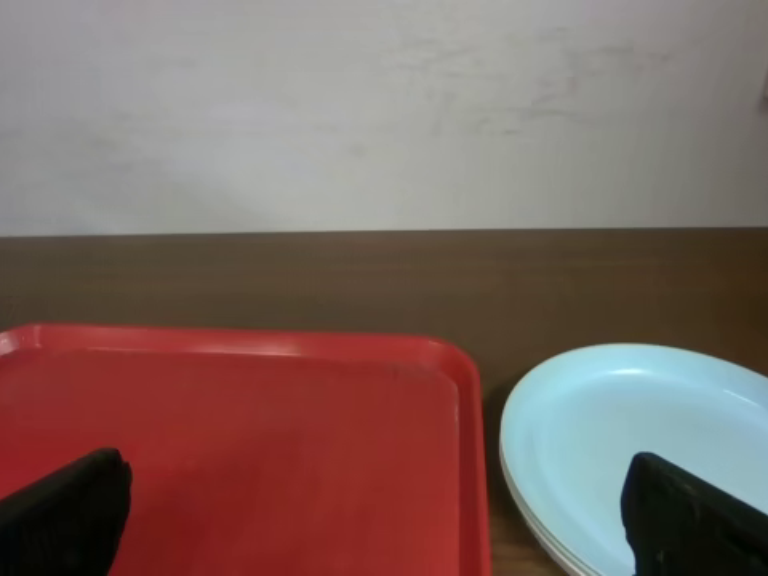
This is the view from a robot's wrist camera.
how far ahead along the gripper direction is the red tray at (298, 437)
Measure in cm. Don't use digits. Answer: nineteen centimetres
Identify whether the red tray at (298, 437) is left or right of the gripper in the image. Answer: left
